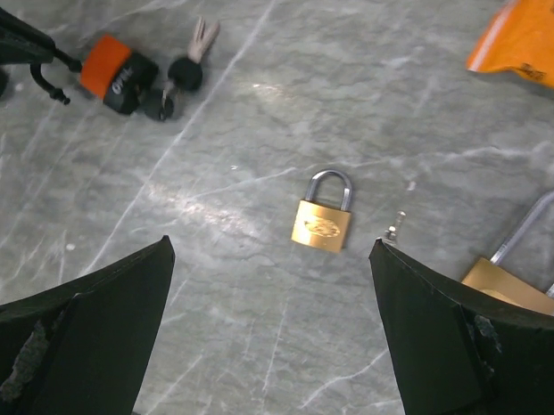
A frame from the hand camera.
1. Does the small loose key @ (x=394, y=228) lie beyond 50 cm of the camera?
no
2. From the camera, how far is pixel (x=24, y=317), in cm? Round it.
about 7 cm
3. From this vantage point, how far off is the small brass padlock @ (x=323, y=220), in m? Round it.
about 0.25 m
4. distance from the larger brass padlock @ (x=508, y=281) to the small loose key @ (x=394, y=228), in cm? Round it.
about 8 cm
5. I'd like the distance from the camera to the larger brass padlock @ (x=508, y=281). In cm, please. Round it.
about 23 cm
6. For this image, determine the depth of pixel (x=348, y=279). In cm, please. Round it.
about 26 cm
